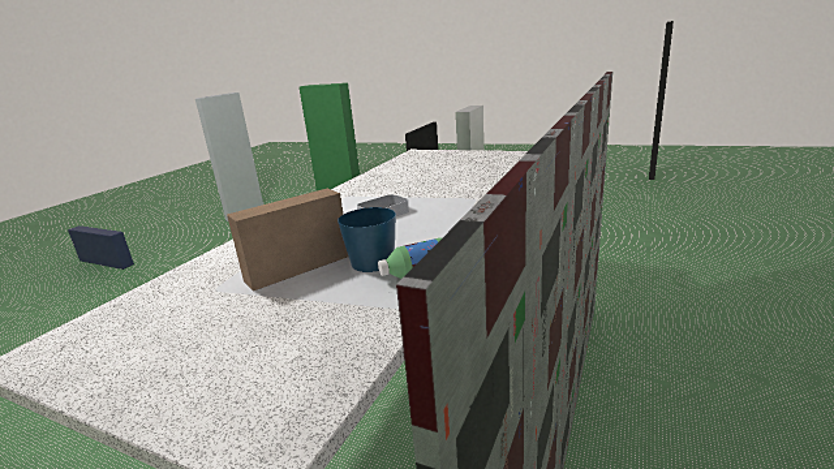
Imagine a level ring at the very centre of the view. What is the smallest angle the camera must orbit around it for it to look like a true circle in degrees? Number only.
68
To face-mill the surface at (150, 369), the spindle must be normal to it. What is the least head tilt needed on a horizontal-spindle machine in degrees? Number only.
90
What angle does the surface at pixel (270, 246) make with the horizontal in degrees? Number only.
90
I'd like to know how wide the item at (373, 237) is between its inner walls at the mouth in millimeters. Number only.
120
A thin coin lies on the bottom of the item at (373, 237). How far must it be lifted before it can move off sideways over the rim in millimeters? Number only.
103
